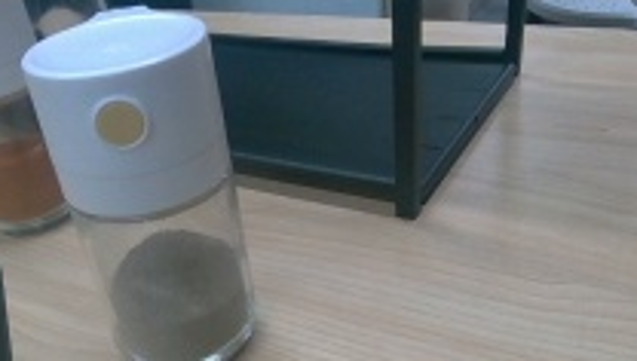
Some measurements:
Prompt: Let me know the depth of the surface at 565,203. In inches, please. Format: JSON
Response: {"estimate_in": 15.5}

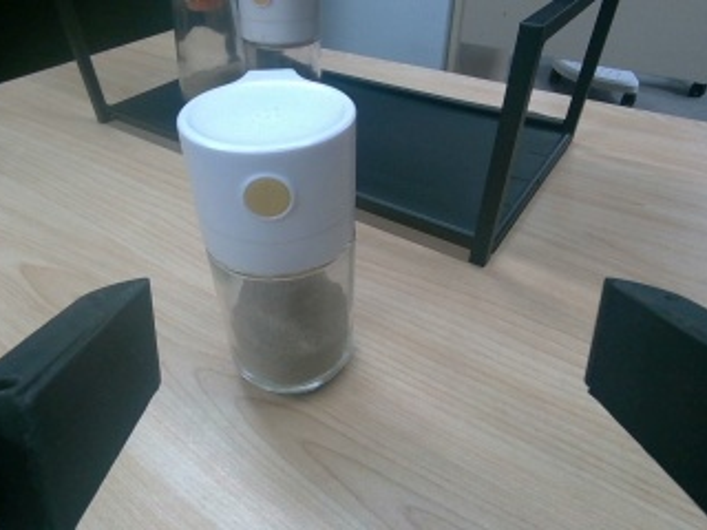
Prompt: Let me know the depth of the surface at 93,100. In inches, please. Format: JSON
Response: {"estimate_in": 20.2}

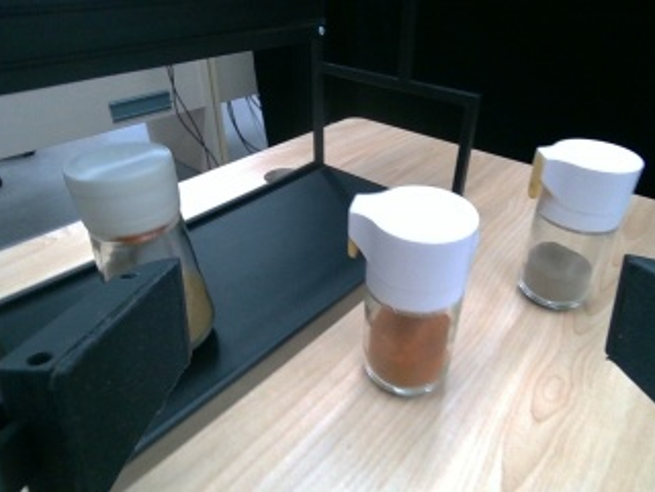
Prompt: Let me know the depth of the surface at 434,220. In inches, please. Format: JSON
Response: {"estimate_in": 9.3}

